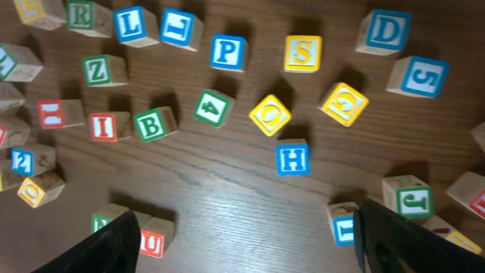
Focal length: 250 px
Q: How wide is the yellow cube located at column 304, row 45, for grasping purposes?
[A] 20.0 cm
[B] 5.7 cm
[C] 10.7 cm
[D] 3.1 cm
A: D
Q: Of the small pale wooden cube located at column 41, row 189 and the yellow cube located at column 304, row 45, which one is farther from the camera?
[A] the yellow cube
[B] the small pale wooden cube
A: B
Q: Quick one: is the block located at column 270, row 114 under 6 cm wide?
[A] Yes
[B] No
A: A
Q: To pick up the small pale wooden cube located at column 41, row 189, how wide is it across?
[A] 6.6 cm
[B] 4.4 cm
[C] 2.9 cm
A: B
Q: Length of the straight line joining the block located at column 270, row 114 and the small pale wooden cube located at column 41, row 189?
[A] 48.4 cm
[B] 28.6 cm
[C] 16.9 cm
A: B
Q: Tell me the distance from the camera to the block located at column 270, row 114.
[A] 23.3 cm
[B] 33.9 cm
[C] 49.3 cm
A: A
